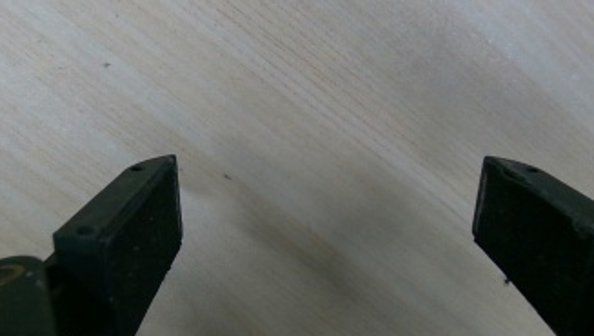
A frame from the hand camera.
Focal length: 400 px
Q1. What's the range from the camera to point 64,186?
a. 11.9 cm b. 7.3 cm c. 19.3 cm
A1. a. 11.9 cm

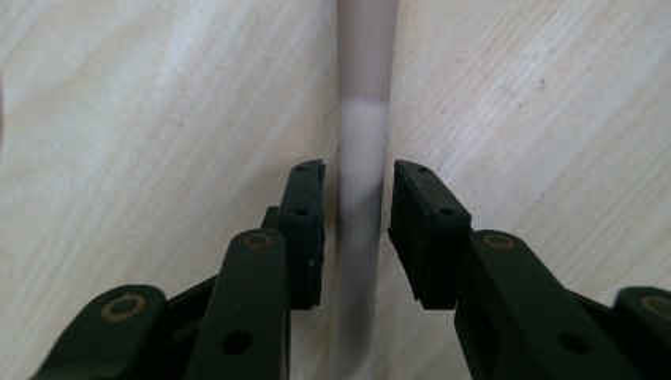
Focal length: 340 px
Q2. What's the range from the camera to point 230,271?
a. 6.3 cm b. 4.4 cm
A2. a. 6.3 cm

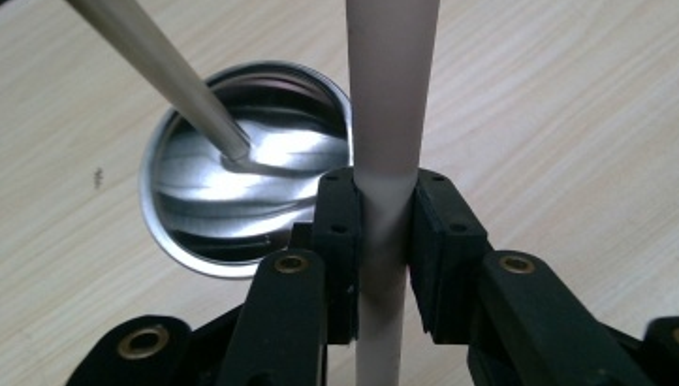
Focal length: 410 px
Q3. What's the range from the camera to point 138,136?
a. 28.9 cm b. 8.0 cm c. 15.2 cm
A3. a. 28.9 cm

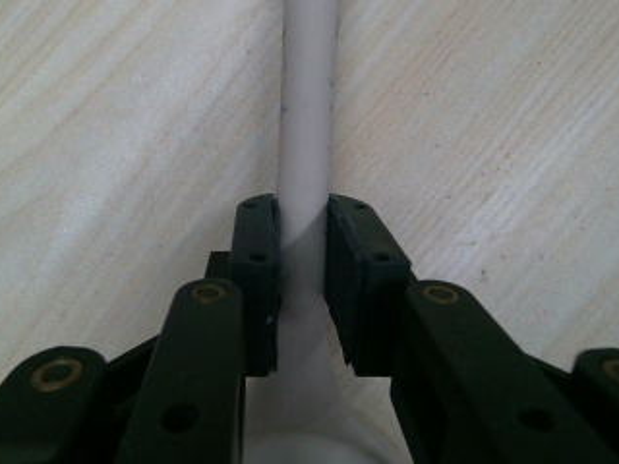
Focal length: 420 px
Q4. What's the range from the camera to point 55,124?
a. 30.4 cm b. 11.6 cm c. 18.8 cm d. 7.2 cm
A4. b. 11.6 cm

